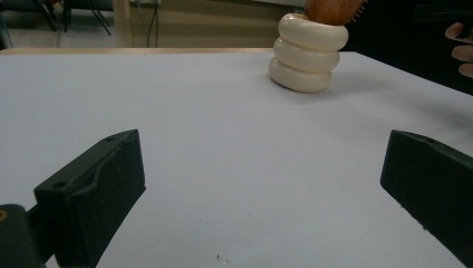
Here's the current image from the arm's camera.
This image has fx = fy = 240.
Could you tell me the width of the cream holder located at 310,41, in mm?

99 millimetres

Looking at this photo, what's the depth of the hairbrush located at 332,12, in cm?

Close to 34.4 centimetres.

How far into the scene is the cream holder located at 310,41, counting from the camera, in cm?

Depth: 33.6 centimetres.

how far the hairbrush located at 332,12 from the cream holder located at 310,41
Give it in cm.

Around 5.7 centimetres, point to point.

